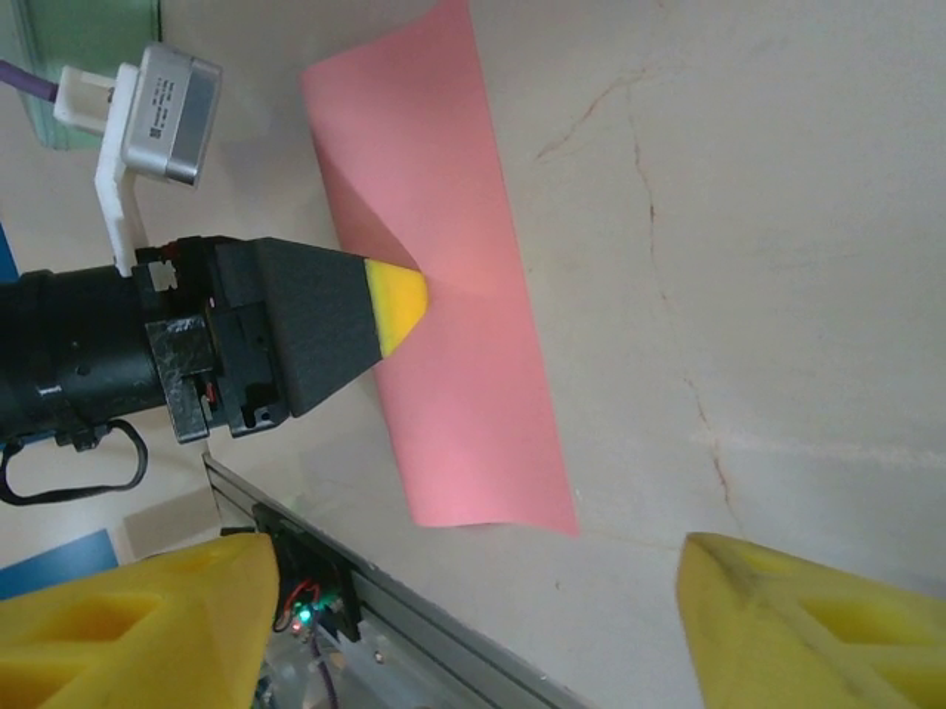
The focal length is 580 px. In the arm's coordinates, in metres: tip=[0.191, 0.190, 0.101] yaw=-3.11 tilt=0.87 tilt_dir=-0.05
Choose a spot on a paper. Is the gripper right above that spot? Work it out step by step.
Paper: pixel (473, 401)
Spot straight below the gripper: (751, 396)
Offset right in the image ≈ -0.111 m
Offset up in the image ≈ -0.047 m
Image right, in the arm's axes = (cos(yaw), sin(yaw)) = (cos(-3.11), sin(-3.11)) = (-1.000, -0.032)
Image up, in the arm's axes = (-sin(yaw), cos(yaw)) = (0.032, -1.000)
Move = offset right × image right + offset up × image up = -0.111 × (-1.000, -0.032) + (-0.047) × (0.032, -1.000) = (0.109, 0.051) m
New position = tip + move = (0.191, 0.190) + (0.109, 0.051) = (0.300, 0.241) m
Distance to move = √(0.109² + 0.051²) = 0.120 m
Lined up (within 0.02 m)? 0.120 ≥ 0.02, so no
